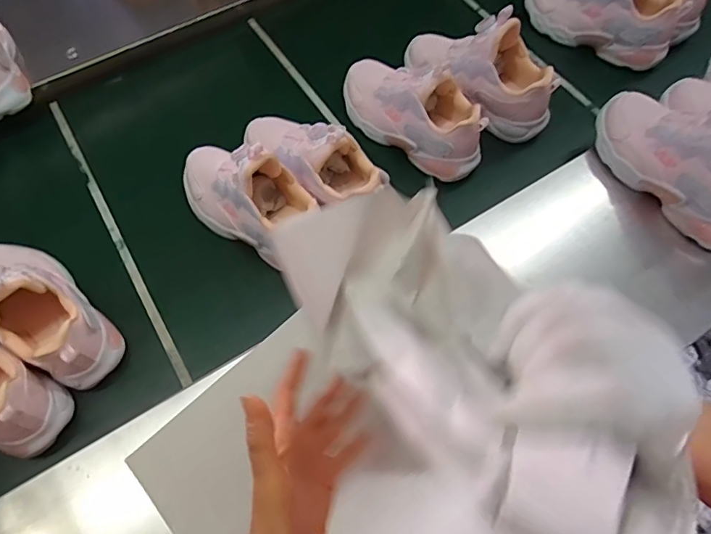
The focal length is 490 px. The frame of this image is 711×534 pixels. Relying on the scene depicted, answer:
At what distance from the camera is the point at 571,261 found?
0.564m

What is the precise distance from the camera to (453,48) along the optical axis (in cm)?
64.5

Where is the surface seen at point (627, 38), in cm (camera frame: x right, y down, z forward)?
(37.1, -31.4, 68.8)

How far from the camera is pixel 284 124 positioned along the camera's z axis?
2.010 ft

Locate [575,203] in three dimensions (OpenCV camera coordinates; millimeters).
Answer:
(261, -75, 593)

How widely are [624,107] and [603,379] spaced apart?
1.712 feet

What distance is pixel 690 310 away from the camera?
1.878ft

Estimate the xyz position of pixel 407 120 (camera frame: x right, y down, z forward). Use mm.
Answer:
(63, -178, 599)

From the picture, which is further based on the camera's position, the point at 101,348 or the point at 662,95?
the point at 662,95

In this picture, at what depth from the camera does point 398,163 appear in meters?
0.646

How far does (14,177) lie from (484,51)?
2.192 ft

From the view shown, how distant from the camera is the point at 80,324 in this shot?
0.454 meters

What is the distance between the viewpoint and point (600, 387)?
19.0 centimetres

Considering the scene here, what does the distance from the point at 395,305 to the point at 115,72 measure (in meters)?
0.632

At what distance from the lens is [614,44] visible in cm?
70.6

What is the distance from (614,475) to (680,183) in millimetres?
487

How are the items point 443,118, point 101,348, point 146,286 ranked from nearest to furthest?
point 101,348
point 146,286
point 443,118

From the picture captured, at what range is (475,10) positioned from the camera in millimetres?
777

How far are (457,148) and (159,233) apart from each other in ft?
1.233

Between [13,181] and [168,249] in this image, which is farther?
[13,181]

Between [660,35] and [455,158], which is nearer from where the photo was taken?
[455,158]

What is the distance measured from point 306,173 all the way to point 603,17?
1.587 feet

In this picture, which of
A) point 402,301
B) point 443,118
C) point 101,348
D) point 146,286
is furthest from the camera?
point 443,118
